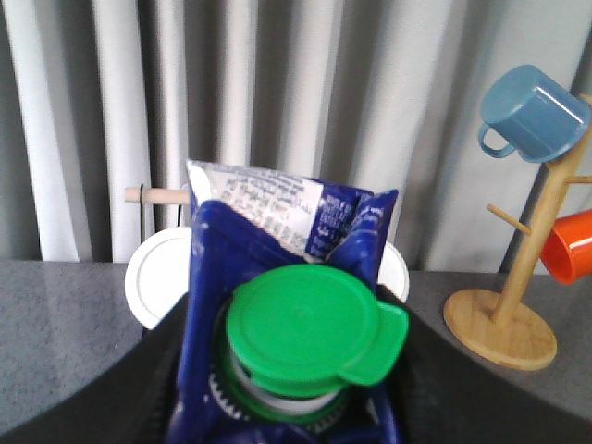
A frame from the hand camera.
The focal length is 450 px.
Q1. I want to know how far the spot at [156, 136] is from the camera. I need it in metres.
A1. 0.524

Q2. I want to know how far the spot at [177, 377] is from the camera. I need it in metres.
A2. 0.083

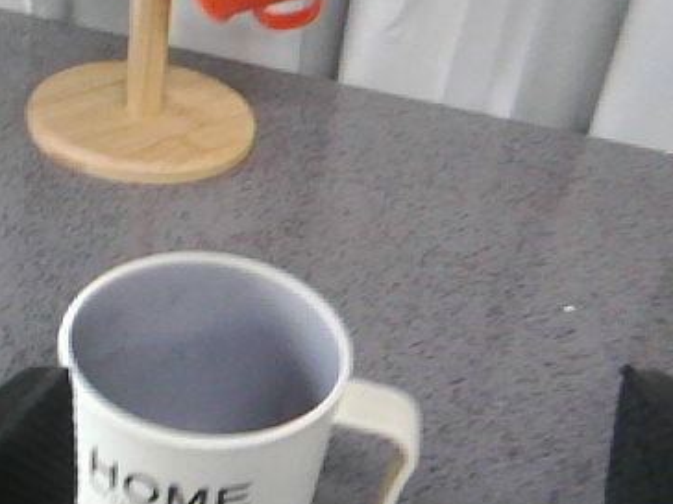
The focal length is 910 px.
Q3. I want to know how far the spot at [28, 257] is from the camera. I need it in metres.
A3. 0.431

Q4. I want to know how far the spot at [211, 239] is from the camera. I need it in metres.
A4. 0.469

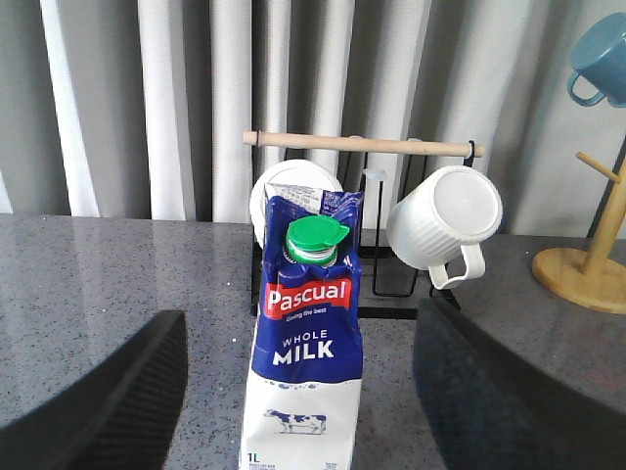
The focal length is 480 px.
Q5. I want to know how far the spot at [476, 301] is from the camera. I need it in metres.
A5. 0.563

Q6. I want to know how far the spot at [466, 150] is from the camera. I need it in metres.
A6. 0.495

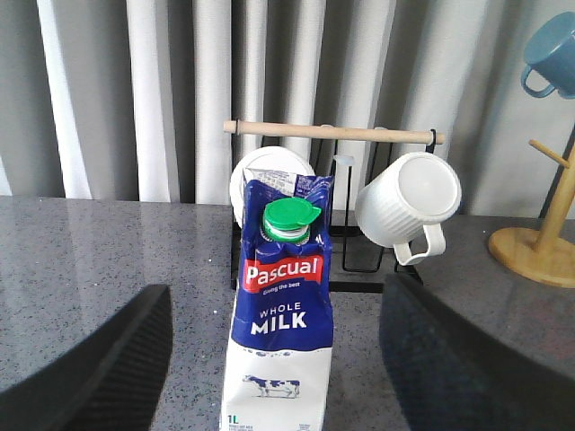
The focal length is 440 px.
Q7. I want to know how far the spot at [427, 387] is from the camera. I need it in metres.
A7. 0.088

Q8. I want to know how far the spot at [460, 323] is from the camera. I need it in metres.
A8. 0.088

